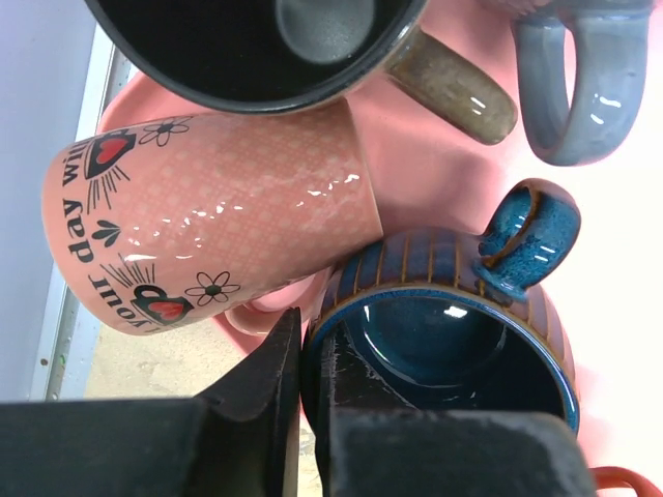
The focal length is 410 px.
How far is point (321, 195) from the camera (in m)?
0.113
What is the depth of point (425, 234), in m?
0.121
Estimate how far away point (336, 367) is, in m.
0.091
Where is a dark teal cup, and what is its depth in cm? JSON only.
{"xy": [448, 313], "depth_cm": 13.0}
